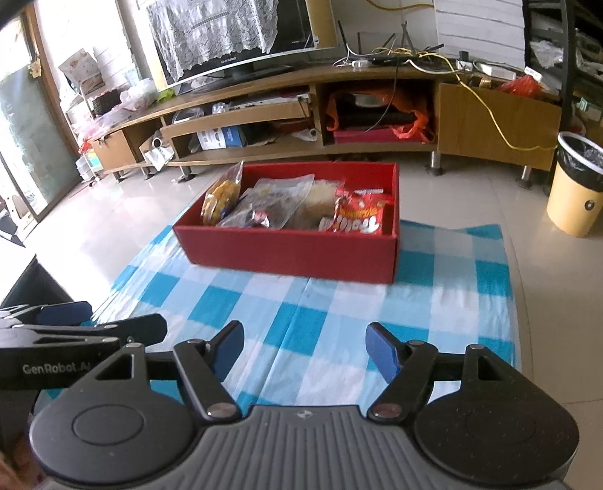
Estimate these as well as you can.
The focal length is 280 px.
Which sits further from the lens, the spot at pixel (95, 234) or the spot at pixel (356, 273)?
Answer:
The spot at pixel (95, 234)
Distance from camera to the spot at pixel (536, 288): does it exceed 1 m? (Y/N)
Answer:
N
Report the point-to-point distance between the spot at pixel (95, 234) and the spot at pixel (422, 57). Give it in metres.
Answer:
Roughly 1.632 m
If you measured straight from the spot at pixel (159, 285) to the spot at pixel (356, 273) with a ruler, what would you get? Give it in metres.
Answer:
Roughly 0.281 m
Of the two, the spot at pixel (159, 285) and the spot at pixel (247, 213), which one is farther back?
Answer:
The spot at pixel (159, 285)
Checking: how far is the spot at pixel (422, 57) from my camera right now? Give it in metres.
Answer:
Roughly 0.709 m
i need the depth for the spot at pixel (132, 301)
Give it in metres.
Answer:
Roughly 0.363 m
